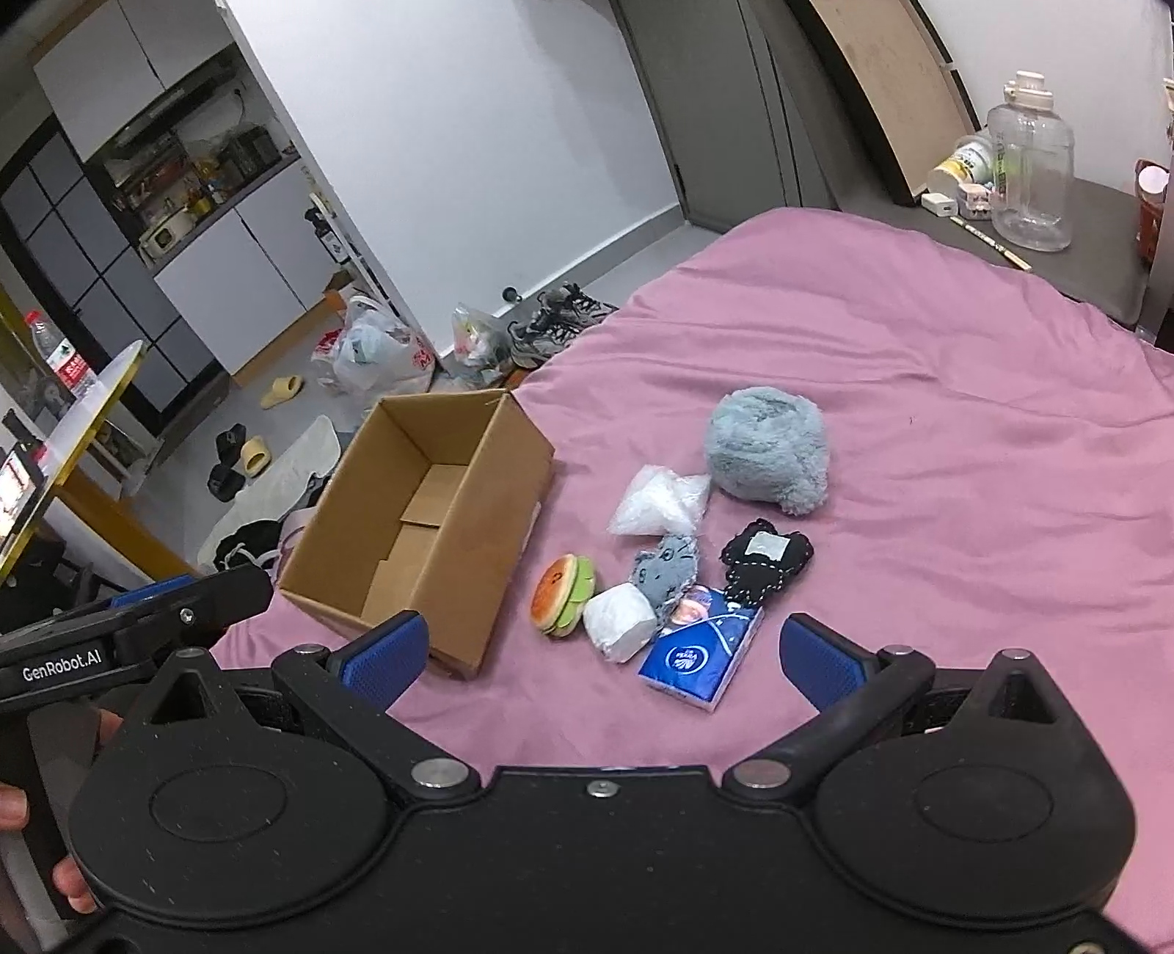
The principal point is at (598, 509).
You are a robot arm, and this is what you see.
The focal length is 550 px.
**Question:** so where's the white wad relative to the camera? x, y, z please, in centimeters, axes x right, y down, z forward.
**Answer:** (1.2, 8.4, 32.7)

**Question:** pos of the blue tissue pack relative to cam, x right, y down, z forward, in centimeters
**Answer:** (5.7, 9.5, 30.2)

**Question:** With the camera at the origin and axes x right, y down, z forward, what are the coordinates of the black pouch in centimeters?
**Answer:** (10.0, 4.4, 31.9)

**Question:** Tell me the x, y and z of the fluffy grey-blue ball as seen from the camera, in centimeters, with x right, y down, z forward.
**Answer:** (10.4, -2.1, 33.2)

